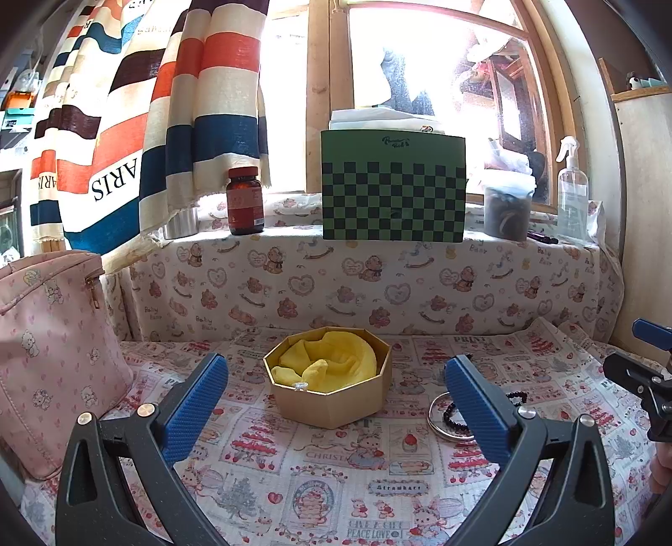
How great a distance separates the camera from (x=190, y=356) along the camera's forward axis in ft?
1.08

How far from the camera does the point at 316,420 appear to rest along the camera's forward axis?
19.6cm

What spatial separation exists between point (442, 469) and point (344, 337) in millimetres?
175

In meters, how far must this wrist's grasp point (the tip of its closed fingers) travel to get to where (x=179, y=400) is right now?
0.08

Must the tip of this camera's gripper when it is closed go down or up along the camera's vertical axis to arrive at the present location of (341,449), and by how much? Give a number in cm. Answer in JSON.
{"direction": "down", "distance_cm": 9.9}

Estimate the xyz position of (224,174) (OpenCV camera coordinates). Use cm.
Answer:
(-16.2, -15.7, 33.2)

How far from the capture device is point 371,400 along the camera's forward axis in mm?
204

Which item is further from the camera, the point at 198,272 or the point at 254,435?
the point at 198,272

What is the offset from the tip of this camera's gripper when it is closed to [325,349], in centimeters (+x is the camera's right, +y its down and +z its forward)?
(-1.0, 4.3, 15.5)

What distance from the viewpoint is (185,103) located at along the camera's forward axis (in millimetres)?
237

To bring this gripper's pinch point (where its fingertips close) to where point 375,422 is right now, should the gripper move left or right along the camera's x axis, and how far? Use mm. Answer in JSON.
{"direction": "right", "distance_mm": 37}

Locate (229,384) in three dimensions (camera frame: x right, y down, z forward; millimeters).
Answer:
(-118, 116, 254)

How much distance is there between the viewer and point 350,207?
11.47 inches

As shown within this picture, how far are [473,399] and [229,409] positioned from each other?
221 mm

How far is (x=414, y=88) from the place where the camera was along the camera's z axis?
679 mm

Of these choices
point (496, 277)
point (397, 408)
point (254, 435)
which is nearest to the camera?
point (254, 435)

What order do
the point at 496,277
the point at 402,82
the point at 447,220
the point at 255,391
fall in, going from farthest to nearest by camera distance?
1. the point at 402,82
2. the point at 496,277
3. the point at 447,220
4. the point at 255,391

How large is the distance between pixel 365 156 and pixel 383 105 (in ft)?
2.02

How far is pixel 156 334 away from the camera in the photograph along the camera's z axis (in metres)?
0.40

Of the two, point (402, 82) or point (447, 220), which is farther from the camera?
point (402, 82)

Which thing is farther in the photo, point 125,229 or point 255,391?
point 125,229

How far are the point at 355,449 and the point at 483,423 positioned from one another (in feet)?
0.46

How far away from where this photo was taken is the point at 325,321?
1.221 feet

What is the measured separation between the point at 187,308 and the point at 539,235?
2.000 ft

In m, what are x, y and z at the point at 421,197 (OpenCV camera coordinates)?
(0.101, -0.097, 0.278)

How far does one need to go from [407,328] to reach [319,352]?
0.15m

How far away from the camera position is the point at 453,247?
1.037 ft
